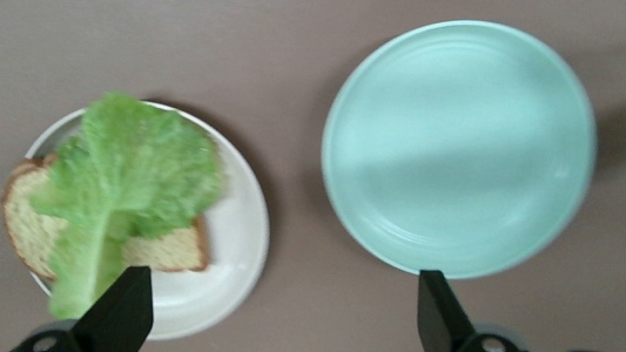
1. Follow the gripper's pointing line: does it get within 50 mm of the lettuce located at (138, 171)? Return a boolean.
false
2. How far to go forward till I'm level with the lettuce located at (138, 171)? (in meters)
The lettuce located at (138, 171): 0.161 m.
